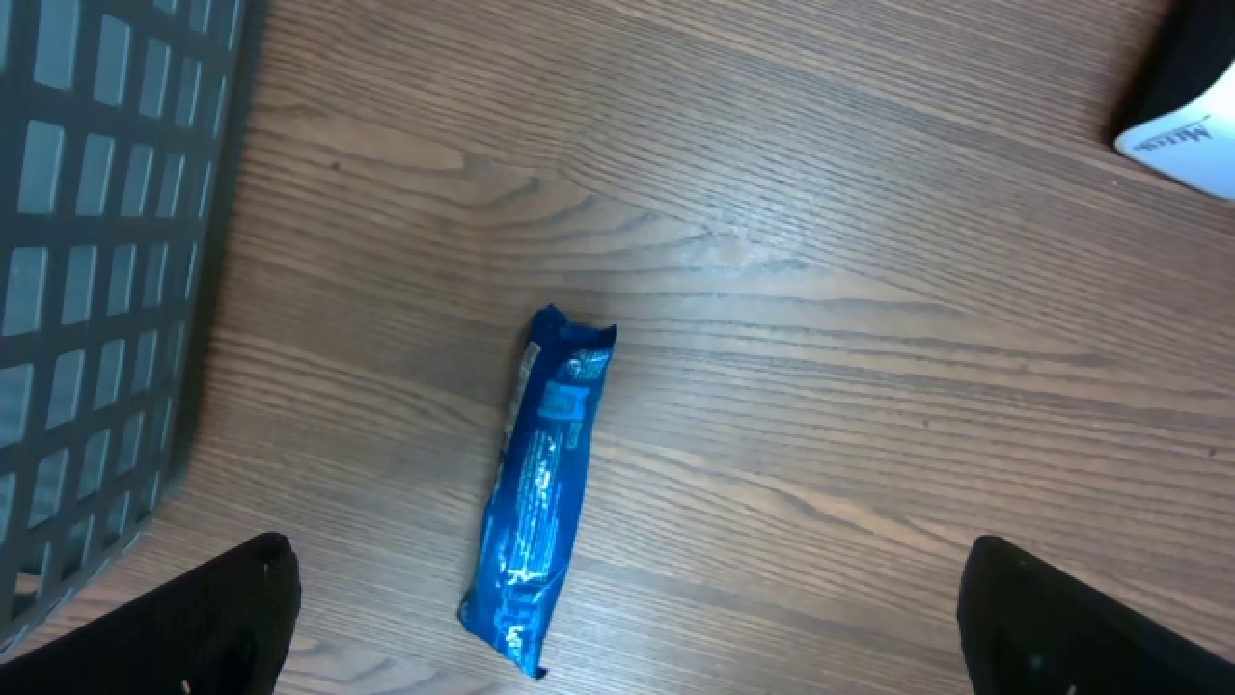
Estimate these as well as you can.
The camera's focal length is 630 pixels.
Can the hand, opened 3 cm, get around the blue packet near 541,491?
No.
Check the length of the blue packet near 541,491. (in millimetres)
172 mm.
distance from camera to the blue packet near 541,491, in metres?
0.306 m.
